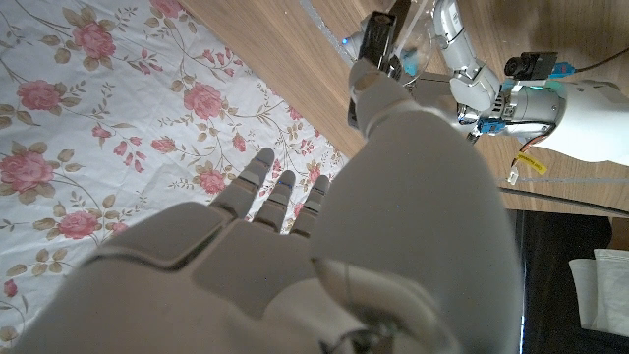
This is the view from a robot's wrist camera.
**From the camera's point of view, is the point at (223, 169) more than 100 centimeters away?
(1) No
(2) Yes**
(1)

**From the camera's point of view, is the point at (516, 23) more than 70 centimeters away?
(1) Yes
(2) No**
(2)

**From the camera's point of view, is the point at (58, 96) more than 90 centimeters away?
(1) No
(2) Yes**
(1)

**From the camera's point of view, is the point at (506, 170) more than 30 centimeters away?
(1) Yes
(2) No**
(1)

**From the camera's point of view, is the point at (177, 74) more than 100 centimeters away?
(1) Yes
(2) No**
(2)

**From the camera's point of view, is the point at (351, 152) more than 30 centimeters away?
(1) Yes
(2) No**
(1)

